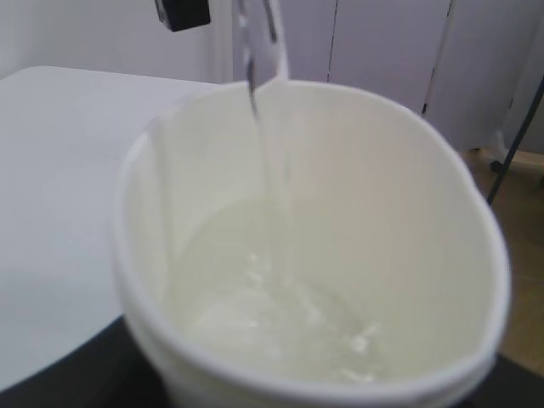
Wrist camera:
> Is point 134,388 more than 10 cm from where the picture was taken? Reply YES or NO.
NO.
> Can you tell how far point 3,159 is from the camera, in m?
About 0.423 m.
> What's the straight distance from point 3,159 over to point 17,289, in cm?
About 19.4 cm.
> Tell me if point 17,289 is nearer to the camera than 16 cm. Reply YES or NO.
NO.
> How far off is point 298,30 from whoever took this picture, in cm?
About 171.6 cm.
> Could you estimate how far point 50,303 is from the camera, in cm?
About 27.7 cm.
